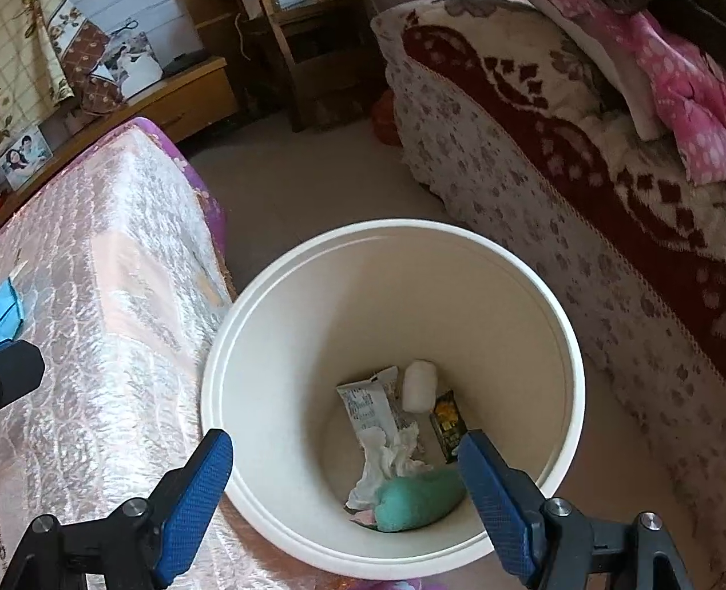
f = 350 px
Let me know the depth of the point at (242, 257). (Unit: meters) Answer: ~0.897 m
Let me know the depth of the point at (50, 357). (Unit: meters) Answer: ~0.166 m
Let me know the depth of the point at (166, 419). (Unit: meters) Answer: ~0.178 m
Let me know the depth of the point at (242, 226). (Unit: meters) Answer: ~0.982 m
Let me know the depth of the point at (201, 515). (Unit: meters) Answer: ~0.074 m
